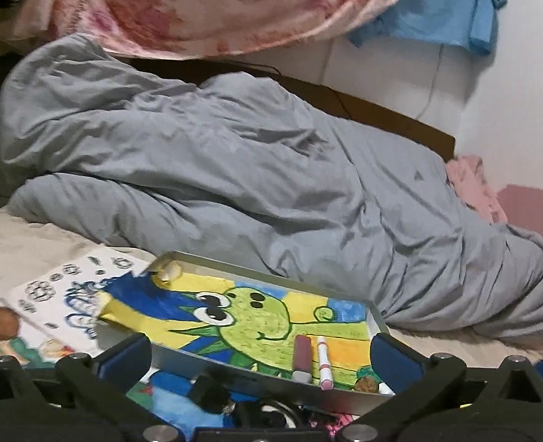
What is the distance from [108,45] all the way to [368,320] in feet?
3.814

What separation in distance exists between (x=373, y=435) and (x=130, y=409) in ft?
0.175

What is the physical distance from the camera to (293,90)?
1321mm

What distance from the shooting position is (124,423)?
58 mm

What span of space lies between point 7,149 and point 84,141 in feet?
0.672

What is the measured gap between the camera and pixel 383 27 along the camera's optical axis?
1248 mm

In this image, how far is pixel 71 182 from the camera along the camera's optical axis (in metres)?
0.597

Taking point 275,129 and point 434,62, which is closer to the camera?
point 275,129

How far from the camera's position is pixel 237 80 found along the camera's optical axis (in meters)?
0.828

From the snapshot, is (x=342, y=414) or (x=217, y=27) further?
(x=217, y=27)

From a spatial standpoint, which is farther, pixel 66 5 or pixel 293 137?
pixel 66 5

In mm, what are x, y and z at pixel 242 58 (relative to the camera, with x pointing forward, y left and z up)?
(1262, 111, 658)

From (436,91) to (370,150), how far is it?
33.38 inches

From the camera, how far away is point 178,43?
3.588 feet

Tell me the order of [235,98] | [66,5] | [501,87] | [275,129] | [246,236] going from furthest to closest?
[501,87]
[66,5]
[235,98]
[275,129]
[246,236]

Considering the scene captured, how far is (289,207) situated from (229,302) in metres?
0.217

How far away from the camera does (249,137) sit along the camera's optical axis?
705 millimetres

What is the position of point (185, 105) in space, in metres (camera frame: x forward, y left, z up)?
(0.769, 0.203, 0.282)

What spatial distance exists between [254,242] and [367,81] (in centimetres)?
114.4

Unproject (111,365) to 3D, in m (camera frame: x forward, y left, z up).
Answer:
(0.096, 0.053, -0.047)

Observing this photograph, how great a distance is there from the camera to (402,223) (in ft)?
2.144

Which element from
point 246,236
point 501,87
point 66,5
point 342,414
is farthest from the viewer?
point 501,87

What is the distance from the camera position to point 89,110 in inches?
26.79
